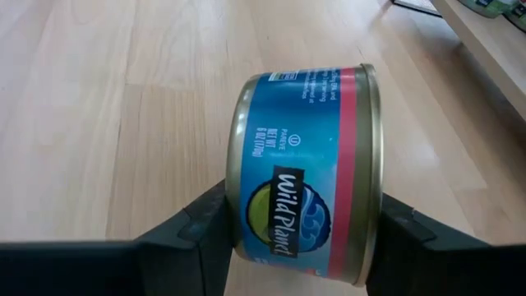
<question>Would the can go between two walls 0.084 m apart?
(1) No
(2) Yes</question>
<answer>(2)</answer>
<question>Guess the length of the can.
(1) 0.042 m
(2) 0.111 m
(3) 0.026 m
(4) 0.068 m</question>
<answer>(4)</answer>
